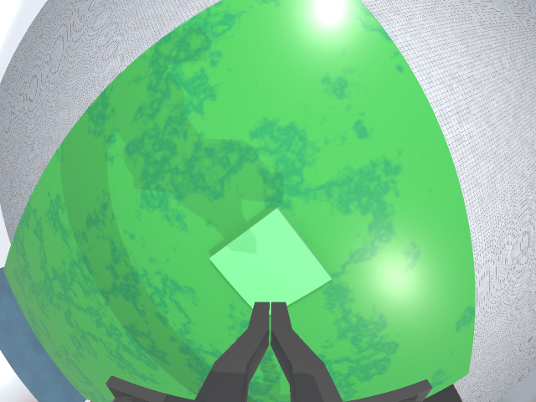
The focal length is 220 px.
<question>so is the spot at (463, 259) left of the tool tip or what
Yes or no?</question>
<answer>No.</answer>
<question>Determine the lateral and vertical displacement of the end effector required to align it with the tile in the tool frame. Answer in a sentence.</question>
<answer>To aim the arm at the tile, jog it 0 mm right and 13 mm up.</answer>
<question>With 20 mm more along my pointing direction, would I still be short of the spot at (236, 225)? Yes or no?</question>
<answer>Yes.</answer>
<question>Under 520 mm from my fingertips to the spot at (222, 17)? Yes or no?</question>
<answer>Yes.</answer>
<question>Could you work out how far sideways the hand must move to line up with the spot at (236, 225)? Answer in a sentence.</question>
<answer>To line the gripper up with the spot at (236, 225), it needs to move 29 mm left.</answer>
